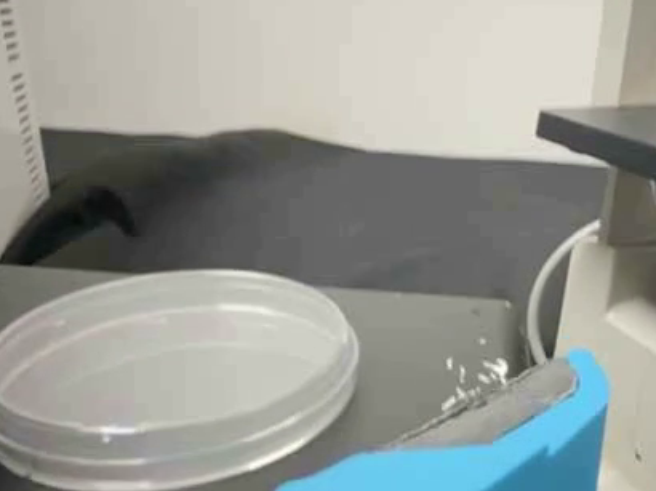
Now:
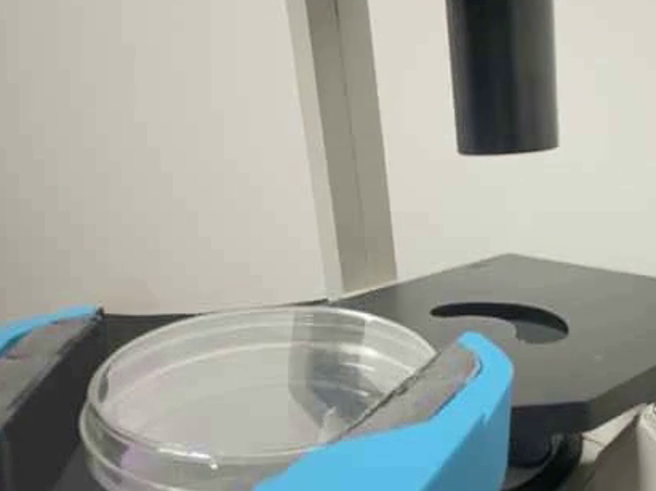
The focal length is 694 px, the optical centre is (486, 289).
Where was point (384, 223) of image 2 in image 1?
out of view
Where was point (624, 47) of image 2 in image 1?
out of view
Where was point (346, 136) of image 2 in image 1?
out of view
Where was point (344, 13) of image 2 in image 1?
out of view
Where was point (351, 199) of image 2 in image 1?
out of view
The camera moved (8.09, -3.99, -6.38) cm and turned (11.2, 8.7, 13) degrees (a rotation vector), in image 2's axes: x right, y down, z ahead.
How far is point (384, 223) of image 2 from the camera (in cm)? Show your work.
In image 1: out of view, so can't triangulate
Depth by eye ≈ 41.9 cm
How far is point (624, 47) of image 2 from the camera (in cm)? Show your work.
In image 1: out of view, so can't triangulate
Depth by eye ≈ 48.4 cm
